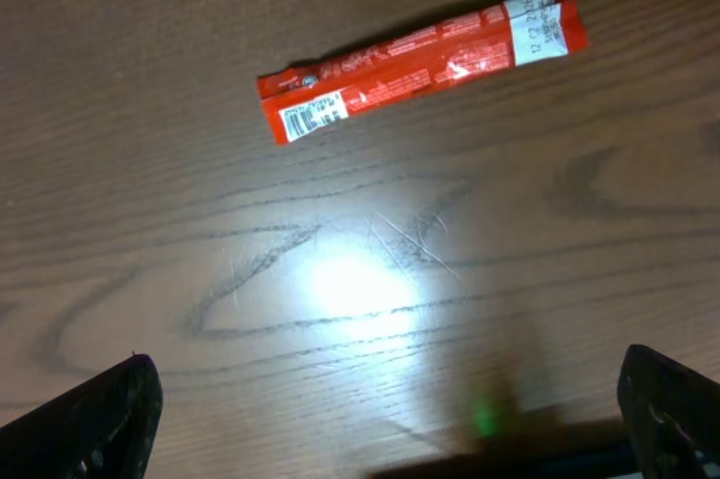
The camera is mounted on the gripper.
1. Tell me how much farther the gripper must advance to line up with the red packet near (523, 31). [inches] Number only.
6.1
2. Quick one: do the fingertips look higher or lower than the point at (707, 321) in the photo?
lower
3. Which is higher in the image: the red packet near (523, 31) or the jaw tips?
the red packet near (523, 31)
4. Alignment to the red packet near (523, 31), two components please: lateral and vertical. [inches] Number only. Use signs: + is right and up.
(2.5, 2.6)
